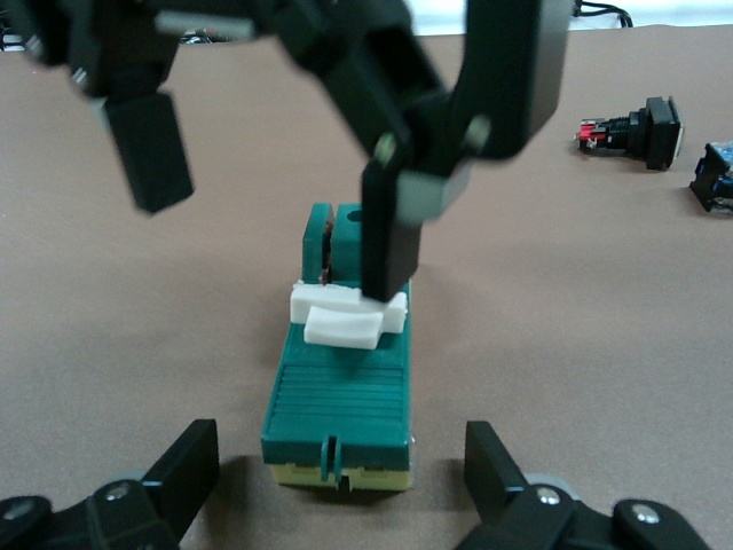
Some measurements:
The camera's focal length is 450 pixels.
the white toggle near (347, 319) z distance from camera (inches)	5.5
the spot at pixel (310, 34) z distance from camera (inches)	4.1
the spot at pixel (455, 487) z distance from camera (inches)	5.6
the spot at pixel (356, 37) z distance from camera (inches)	4.2
